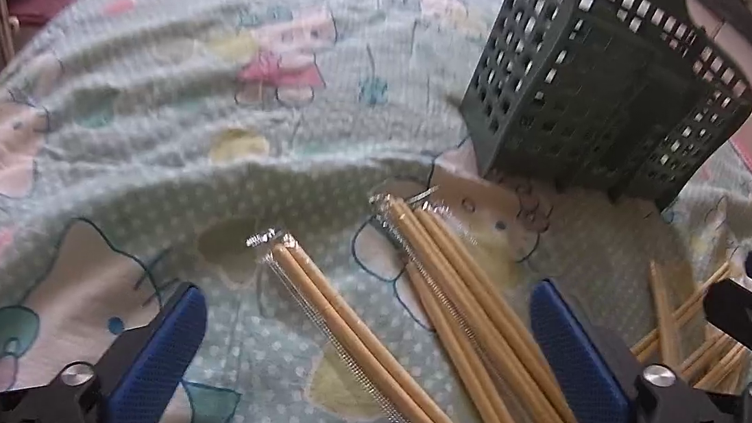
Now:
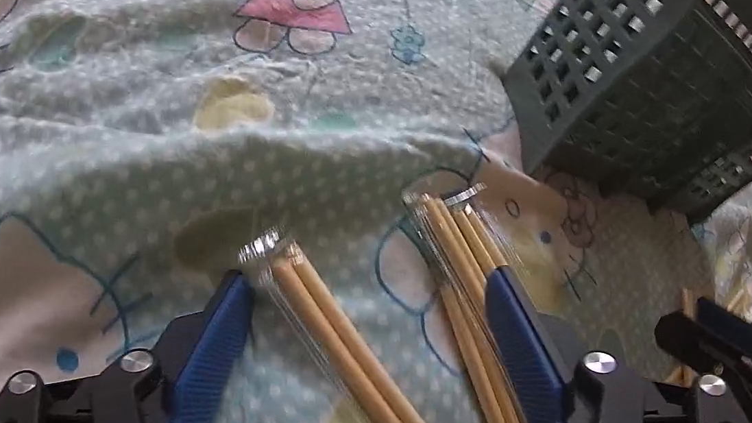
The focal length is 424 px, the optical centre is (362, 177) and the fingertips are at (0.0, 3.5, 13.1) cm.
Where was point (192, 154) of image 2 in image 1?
[209, 178]
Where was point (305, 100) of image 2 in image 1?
[292, 138]
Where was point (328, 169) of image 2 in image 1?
[309, 184]
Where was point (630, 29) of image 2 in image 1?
[537, 43]
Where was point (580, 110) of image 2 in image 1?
[511, 117]
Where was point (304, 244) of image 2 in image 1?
[297, 238]
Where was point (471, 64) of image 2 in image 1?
[429, 98]
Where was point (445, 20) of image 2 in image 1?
[406, 67]
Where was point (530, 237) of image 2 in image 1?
[485, 226]
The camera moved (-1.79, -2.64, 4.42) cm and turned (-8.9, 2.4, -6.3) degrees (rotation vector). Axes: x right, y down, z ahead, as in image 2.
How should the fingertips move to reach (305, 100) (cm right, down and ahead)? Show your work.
In image 1: (292, 138)
Lens distortion: small
With the camera's turn undone = (292, 138) rotated by (8.9, -2.4, 6.3) degrees = (280, 61)
Disparity in y = 61 - 100 = -39 px
Pixels from centre = 61 - 177 = -116 px
Depth = (focal length × move down - pixels from centre × move ahead) / disparity = (424 × (-2.64) - (-116) × 4.42) / (-39) = (-1119.36 - (-512.72)) / (-39) = -606.64 / (-39) = 15.6 cm
Right of the camera = (x - centre x) × depth / focal length = (305 - 362) × 15.6 / 424 = -2.1 cm
Down from the camera = (y - centre y) × depth / focal length = (100 - 177) × 15.6 / 424 = -2.8 cm
Offset = (right, down, depth) - fingertips = (-2.1, -2.8, 15.6) - (0.0, 3.5, 13.1) = (-2.1, -6.3, 2.5) cm
If I closed now, would that point be between the fingertips? no
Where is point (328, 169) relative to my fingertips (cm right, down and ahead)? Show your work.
In image 1: (309, 184)
Lens distortion: small
With the camera's turn undone = (309, 184) rotated by (8.9, -2.4, 6.3) degrees = (293, 111)
Disparity in y = 111 - 169 = -58 px
Pixels from centre = 111 - 177 = -66 px
Depth = (focal length × move down - pixels from centre × move ahead) / disparity = (424 × (-2.64) - (-66) × 4.42) / (-58) = (-1119.36 - (-291.72)) / (-58) = -827.64 / (-58) = 14.3 cm
Right of the camera = (x - centre x) × depth / focal length = (328 - 362) × 14.3 / 424 = -1.1 cm
Down from the camera = (y - centre y) × depth / focal length = (169 - 177) × 14.3 / 424 = -0.3 cm
Offset = (right, down, depth) - fingertips = (-1.1, -0.3, 14.3) - (0.0, 3.5, 13.1) = (-1.1, -3.8, 1.2) cm
If I closed now, would that point be between the fingertips? no
